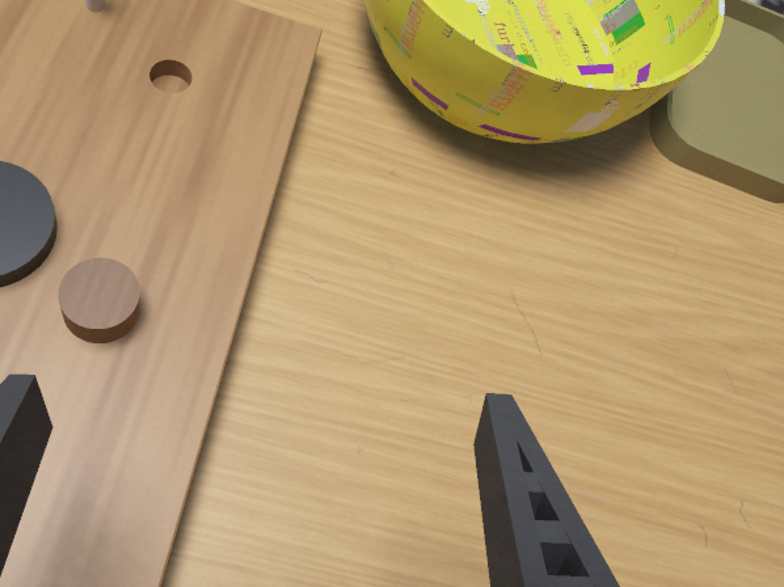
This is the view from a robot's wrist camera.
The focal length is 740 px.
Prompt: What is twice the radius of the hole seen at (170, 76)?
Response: ~1.2 centimeters

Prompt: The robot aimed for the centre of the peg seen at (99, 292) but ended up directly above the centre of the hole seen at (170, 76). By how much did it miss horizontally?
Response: ~7.2 centimeters

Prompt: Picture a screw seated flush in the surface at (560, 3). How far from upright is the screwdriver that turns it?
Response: ~0 degrees

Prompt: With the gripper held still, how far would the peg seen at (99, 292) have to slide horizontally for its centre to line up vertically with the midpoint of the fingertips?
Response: ~5.0 centimeters

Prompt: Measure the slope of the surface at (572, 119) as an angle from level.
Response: ~83 degrees

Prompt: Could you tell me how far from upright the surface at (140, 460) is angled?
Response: ~90 degrees

